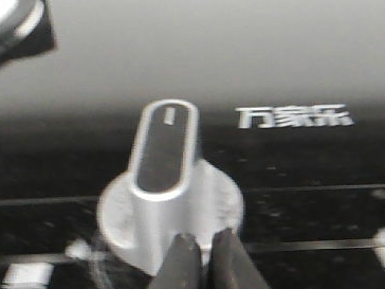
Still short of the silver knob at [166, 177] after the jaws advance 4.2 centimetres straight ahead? Nope
